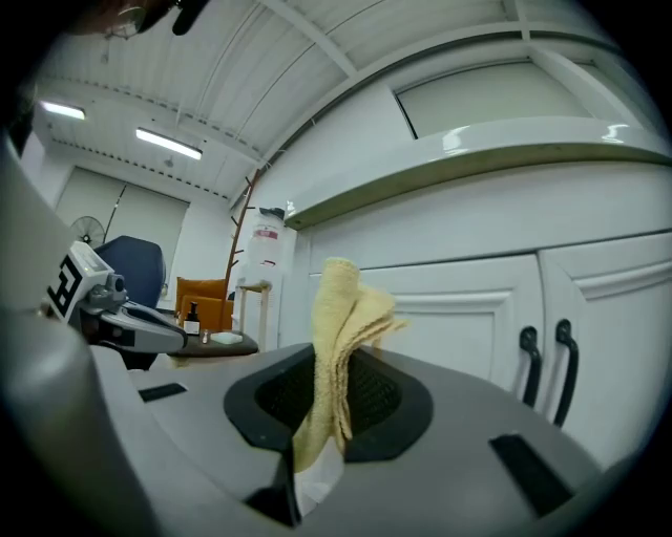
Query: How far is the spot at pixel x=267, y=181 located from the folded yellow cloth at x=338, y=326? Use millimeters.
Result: 2693 millimeters
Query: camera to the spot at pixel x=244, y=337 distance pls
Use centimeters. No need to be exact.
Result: 62 centimeters
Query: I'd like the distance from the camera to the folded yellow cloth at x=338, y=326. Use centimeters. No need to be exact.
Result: 9 centimeters
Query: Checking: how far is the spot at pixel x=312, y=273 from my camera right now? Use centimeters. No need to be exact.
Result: 26 centimeters
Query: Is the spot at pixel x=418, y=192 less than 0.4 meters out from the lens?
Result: Yes
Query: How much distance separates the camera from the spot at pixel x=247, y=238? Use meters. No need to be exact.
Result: 2.12 meters
